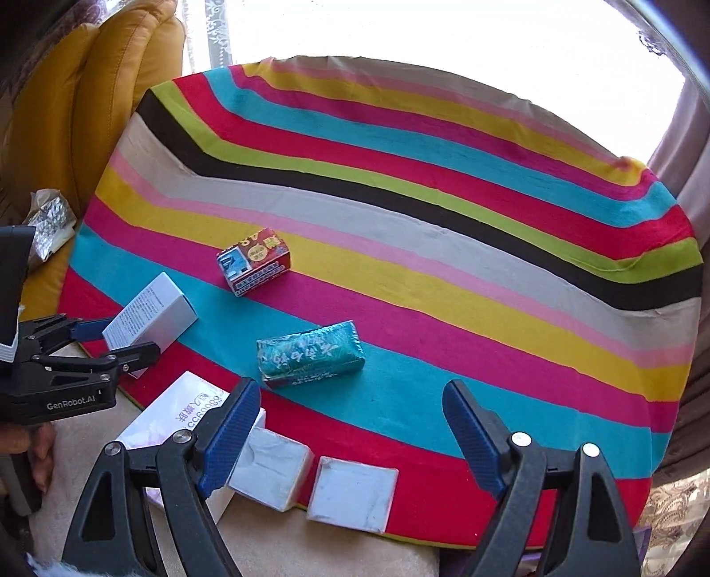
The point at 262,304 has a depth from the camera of 22.5 centimetres.
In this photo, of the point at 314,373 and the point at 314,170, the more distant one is the point at 314,170.
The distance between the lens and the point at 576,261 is 28.4 centimetres.
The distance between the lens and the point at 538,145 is 32.9 centimetres.
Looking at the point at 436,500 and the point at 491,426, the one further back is the point at 436,500.
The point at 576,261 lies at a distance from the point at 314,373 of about 37.5 centimetres.
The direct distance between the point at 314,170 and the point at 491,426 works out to 37.3 centimetres.
